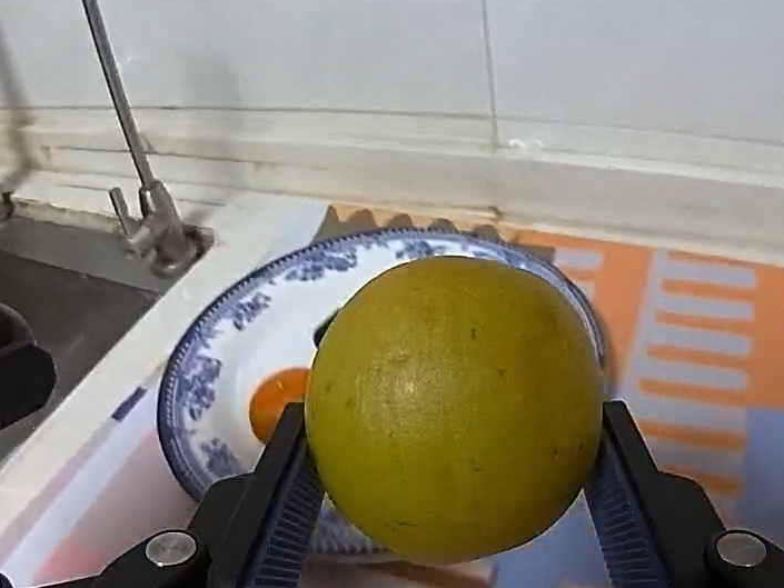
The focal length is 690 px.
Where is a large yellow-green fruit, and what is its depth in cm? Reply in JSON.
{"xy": [453, 389], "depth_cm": 9.0}
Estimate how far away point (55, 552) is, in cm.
24.7
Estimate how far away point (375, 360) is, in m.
0.094
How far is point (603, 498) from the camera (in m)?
0.100
